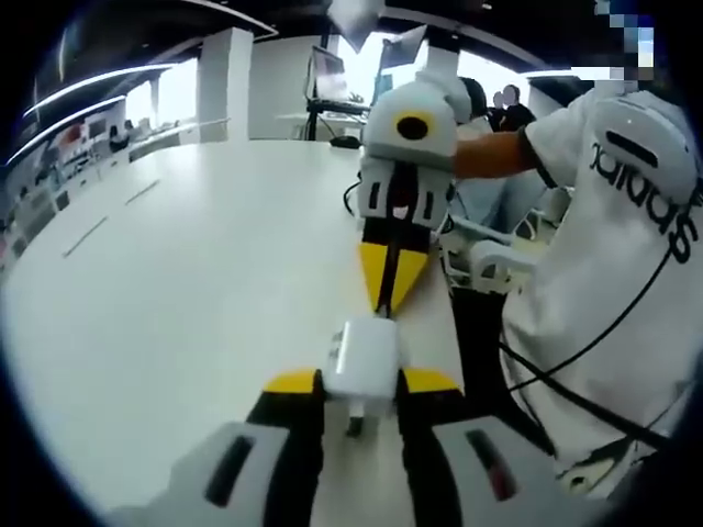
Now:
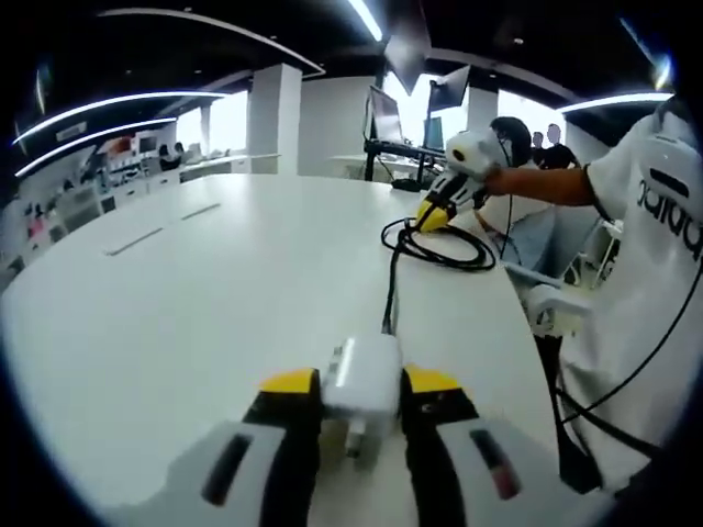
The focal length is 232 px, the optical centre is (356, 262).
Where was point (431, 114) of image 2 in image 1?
[382, 72]
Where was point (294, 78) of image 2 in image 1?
[245, 41]
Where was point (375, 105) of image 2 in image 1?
[316, 66]
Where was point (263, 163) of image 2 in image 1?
[212, 128]
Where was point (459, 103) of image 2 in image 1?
[412, 61]
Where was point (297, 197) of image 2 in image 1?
[232, 164]
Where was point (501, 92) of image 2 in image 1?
[463, 53]
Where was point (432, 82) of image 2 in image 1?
[385, 41]
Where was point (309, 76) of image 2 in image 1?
[261, 38]
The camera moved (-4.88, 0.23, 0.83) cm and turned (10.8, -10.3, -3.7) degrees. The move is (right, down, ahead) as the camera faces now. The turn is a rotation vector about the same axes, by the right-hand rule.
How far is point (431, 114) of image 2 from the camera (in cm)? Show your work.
Match in image 1: (382, 72)
Lens distortion: too large to triangulate
Depth by eye ≈ 138.1 cm
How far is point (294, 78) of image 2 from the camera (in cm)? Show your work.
Match in image 1: (245, 41)
Lens distortion: too large to triangulate
Depth by eye ≈ 350.4 cm
